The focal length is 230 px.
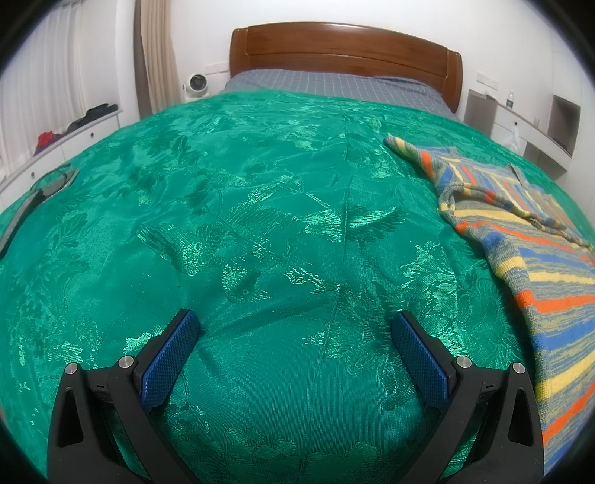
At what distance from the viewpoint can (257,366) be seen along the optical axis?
77 millimetres

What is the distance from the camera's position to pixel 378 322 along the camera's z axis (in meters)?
0.091

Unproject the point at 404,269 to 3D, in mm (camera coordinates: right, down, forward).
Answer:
(56, 11, 109)

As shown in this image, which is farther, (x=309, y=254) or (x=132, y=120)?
(x=132, y=120)

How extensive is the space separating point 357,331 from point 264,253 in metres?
0.057

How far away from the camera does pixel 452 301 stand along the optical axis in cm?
9.5

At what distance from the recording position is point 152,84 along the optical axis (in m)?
1.217

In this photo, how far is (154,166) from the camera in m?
0.200

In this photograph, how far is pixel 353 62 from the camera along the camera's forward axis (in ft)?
3.693

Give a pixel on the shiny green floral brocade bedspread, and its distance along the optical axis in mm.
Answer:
[260, 223], 127 mm

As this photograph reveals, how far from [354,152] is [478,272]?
17.0 centimetres

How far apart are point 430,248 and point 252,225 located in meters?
0.105

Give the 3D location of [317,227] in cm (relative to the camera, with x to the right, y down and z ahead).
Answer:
(1.2, -1.2, 12.7)

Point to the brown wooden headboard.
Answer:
[346, 48]

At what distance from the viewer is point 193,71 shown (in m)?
1.386

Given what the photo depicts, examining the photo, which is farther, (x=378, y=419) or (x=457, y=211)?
(x=457, y=211)

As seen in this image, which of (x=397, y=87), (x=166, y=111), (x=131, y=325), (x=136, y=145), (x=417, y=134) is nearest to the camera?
(x=131, y=325)

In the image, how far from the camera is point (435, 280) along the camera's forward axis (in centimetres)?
10.5

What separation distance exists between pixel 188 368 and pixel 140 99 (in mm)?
2184
